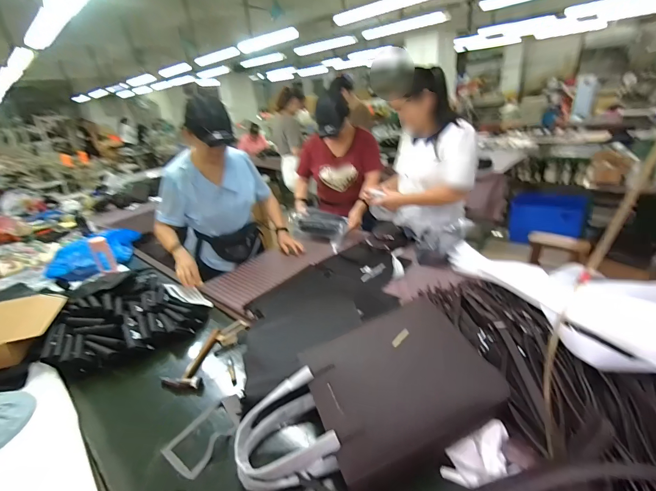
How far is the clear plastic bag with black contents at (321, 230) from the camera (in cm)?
156.3
